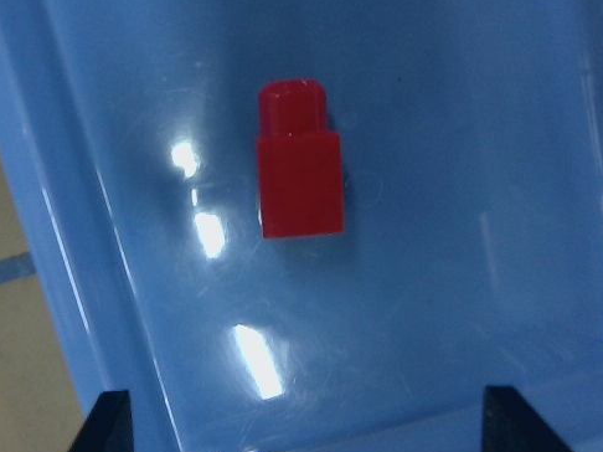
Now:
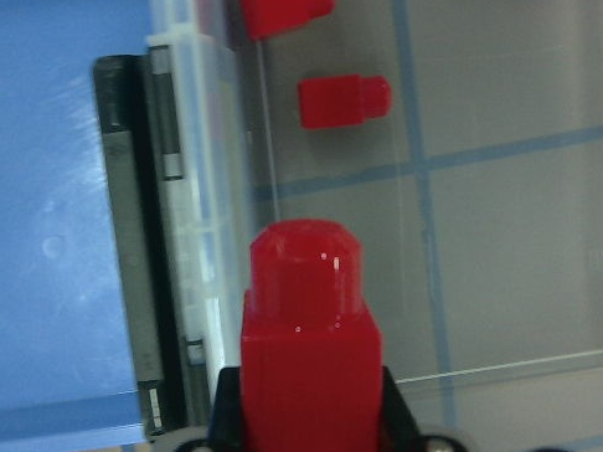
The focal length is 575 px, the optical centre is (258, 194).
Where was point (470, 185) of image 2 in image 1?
out of view
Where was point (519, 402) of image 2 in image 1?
out of view
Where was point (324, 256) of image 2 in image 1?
moved
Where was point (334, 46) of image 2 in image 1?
out of view
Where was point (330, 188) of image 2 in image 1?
out of view
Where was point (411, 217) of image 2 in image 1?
out of view
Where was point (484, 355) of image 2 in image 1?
out of view
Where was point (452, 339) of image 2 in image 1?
out of view
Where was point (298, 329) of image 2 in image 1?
moved
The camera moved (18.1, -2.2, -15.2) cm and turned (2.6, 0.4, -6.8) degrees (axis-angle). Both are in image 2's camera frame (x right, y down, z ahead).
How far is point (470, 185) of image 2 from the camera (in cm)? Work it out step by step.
Match in image 1: out of view, so can't triangulate
Depth by eye ≈ 39.9 cm
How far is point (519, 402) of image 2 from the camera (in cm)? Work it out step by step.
Match in image 1: out of view, so can't triangulate
Depth by eye ≈ 42.6 cm
